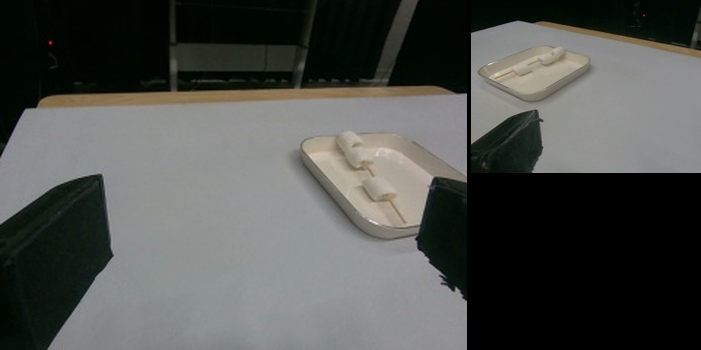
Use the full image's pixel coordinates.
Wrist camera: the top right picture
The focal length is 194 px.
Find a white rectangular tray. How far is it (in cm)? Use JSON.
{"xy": [561, 85], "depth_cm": 30.5}
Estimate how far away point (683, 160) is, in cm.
20.1
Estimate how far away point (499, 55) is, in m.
0.418
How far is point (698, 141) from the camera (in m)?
0.222
